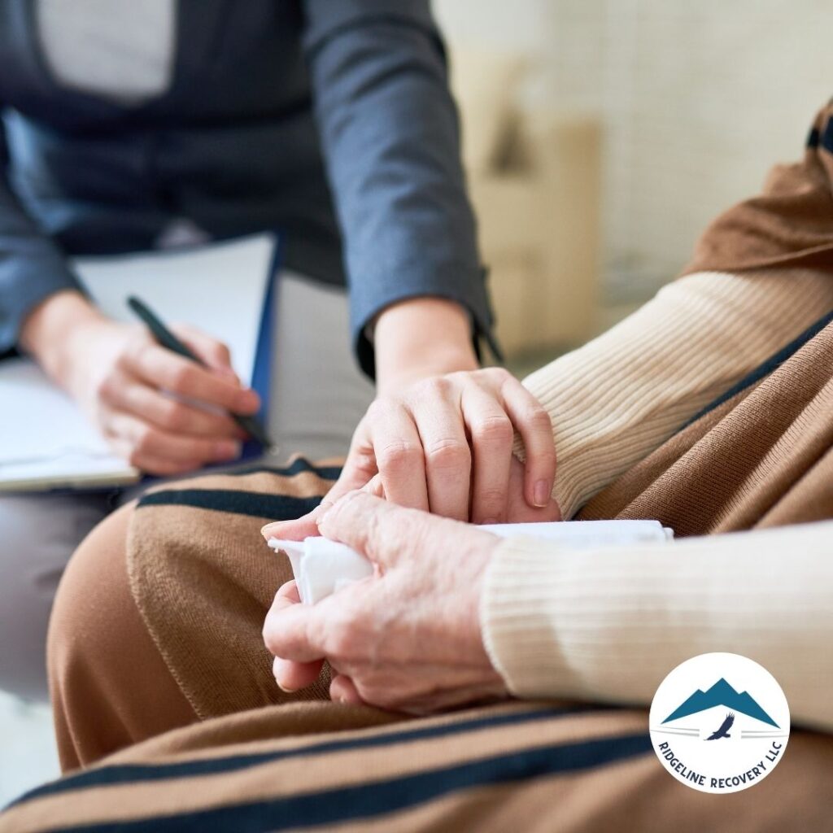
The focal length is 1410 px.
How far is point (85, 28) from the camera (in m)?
1.06
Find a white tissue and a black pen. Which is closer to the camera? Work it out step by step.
White tissue: pixel (352, 567), depth ~ 62.1 cm
Black pen: pixel (187, 353), depth ~ 92.5 cm
Comparison: 62.1 < 92.5
Answer: white tissue
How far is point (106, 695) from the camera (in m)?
0.70
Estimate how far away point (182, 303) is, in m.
1.04
